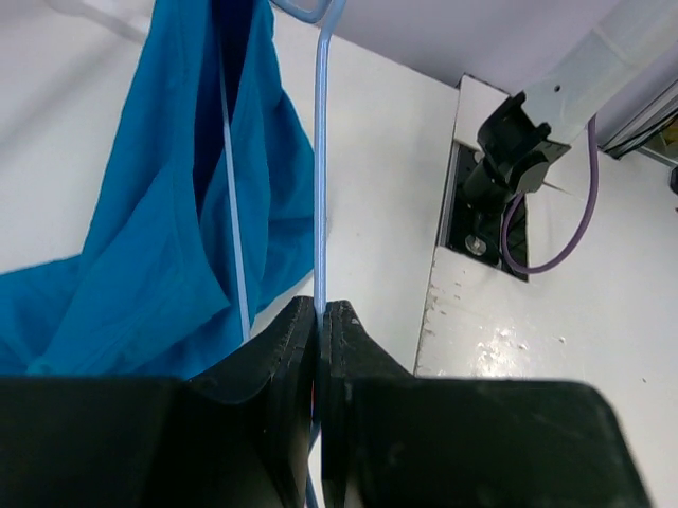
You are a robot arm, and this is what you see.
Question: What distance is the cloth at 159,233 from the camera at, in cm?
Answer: Estimated at 25.2 centimetres.

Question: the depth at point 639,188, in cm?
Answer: Looks like 68.9 centimetres.

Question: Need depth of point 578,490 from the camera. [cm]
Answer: Its depth is about 2.9 centimetres.

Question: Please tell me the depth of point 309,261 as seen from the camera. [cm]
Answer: Its depth is about 41.4 centimetres.

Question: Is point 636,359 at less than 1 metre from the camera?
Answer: Yes.

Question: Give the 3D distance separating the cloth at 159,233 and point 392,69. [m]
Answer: I get 0.548 metres.

